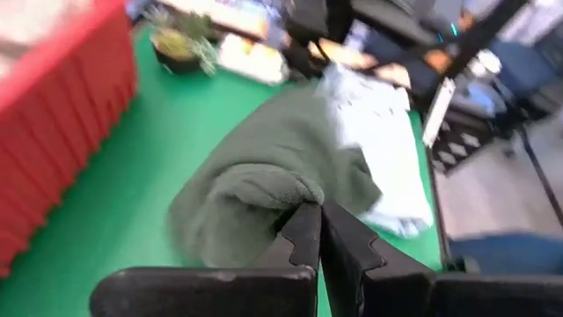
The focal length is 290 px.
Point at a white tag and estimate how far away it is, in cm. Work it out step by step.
Position in the image: (442, 98)
Endpoints: (425, 143), (450, 79)
Span in the image = sqrt((450 - 425)^2 + (143 - 79)^2) = 69 px
True span ≈ 15.7 cm
Depth = focal length * true span / span in the image = 290 * 15.7 / 69 = 66.0 cm
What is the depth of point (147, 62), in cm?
59.4
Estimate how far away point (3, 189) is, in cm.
29.1
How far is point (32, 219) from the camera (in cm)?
35.5
